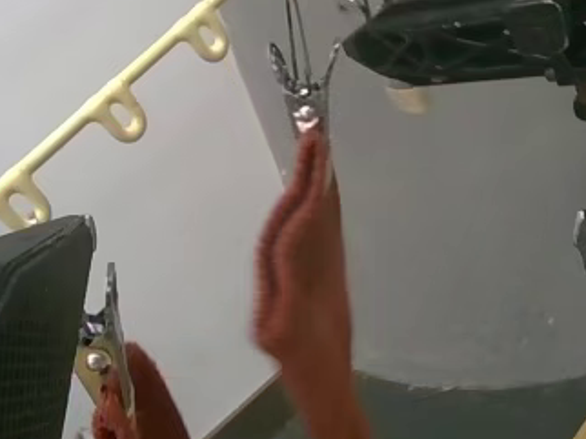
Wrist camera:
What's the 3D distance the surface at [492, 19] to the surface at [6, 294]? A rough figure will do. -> 0.14 metres
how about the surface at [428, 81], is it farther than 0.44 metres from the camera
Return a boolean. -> False
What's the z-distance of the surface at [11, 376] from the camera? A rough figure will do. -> 0.07 metres
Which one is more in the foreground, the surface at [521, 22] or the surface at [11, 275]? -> The surface at [11, 275]
